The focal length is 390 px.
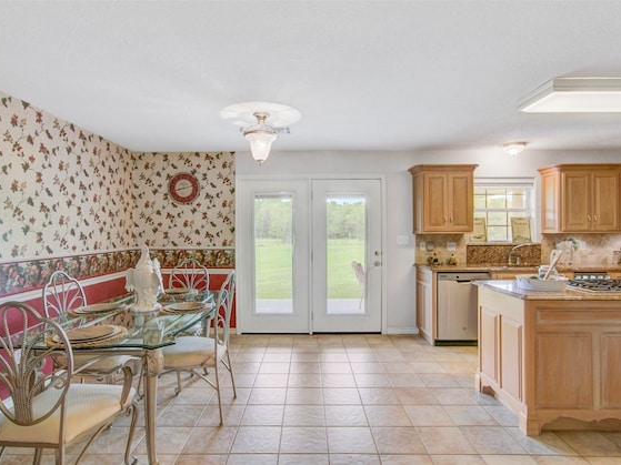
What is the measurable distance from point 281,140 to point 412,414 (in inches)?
114

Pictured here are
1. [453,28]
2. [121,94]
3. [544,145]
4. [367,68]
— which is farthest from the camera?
[544,145]

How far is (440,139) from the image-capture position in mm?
4233

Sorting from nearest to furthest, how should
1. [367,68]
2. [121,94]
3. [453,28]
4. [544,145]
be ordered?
[453,28] < [367,68] < [121,94] < [544,145]

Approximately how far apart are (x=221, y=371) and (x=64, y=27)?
2.86 m

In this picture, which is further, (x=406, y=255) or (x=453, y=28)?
(x=406, y=255)

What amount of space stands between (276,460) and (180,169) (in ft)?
11.9

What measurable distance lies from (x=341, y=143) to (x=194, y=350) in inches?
108

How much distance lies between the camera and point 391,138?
13.6 feet

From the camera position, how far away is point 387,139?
165 inches

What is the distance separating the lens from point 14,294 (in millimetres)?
2826

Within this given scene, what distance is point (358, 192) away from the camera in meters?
4.82

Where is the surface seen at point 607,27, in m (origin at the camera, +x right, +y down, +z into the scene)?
(1.44, -1.00, 1.90)

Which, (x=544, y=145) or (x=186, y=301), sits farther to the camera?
(x=544, y=145)

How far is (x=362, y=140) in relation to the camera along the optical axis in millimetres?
4243

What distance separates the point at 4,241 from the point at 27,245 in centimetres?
23

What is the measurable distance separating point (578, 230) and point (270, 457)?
13.9ft

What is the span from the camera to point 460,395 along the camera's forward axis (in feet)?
10.0

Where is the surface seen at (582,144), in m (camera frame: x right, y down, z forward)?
(3.13, -1.01, 4.51)

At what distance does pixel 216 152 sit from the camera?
15.7ft

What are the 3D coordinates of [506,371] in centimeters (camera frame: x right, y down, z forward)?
(137, 97, 274)

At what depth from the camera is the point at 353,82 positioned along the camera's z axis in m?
2.60

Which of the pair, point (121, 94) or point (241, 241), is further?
point (241, 241)
